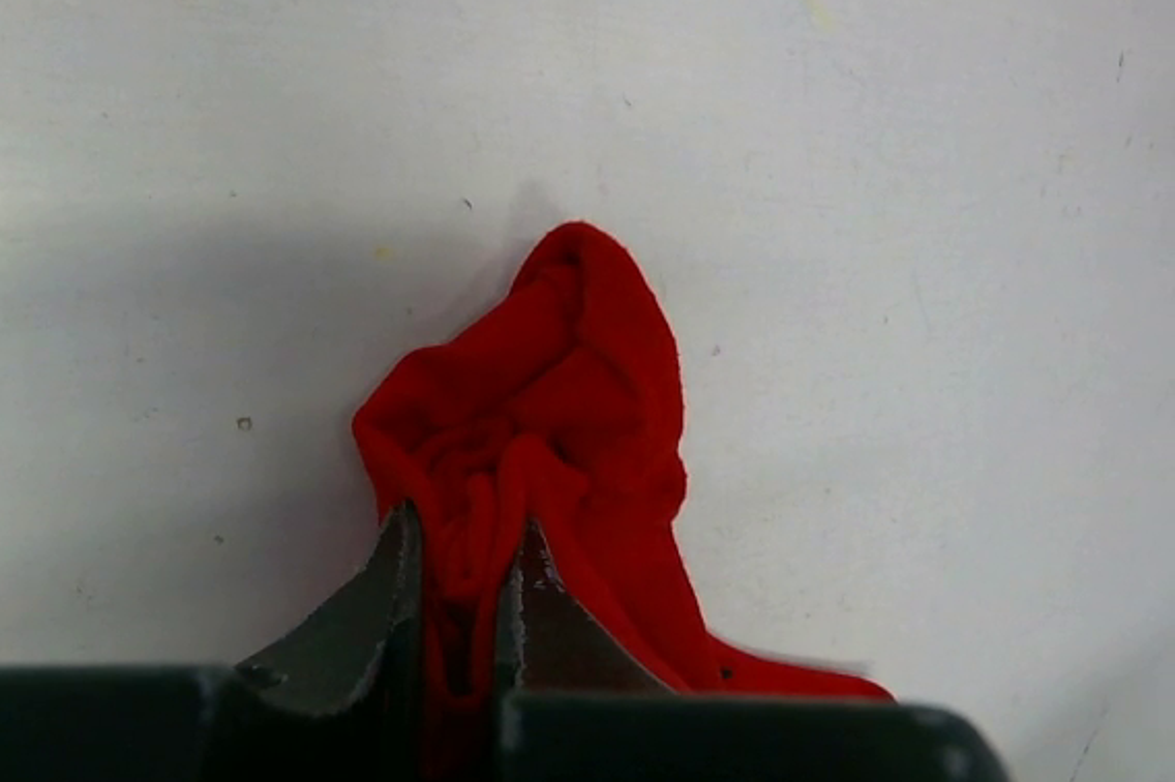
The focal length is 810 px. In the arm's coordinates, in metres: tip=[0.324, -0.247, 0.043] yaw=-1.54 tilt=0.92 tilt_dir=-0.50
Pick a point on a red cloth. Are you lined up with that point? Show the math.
Red cloth: pixel (543, 414)
Spot straight below the gripper: (404, 501)
Error right in the image ≈ 0.024 m
Error up in the image ≈ 0.019 m
Image right, in the arm's axes = (cos(yaw), sin(yaw)) = (cos(-1.54), sin(-1.54)) = (0.031, -1.000)
Image up, in the arm's axes = (-sin(yaw), cos(yaw)) = (1.000, 0.031)
Move = error right * image right + error up * image up = 0.024 * (0.031, -1.000) + 0.019 * (1.000, 0.031) = (0.020, -0.023) m
Target = tip + move = (0.324, -0.247) + (0.020, -0.023) = (0.344, -0.270) m
Length of the move = sqrt(0.020^2 + (-0.023)^2) = 0.030 m
Lined up (within 0.02 m)? 0.030 >= 0.02, so no
